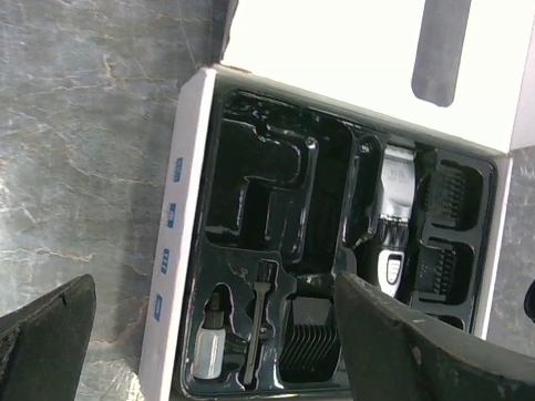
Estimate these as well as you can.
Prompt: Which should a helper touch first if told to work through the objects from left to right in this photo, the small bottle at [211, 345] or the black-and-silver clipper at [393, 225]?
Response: the small bottle

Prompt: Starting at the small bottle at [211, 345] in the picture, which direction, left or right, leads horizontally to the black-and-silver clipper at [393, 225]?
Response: right

